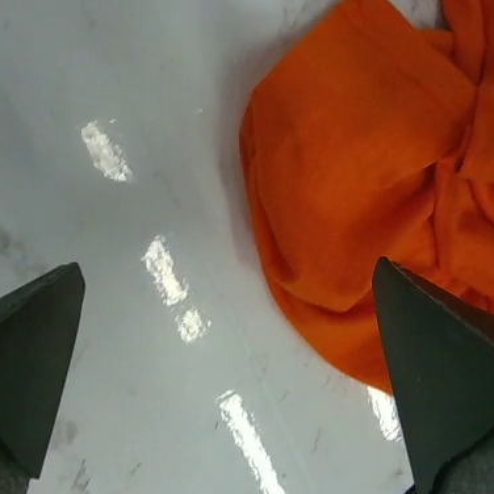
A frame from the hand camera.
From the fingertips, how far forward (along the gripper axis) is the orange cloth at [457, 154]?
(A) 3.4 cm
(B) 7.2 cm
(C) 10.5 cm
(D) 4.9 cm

B

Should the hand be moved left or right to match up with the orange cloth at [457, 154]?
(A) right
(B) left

A

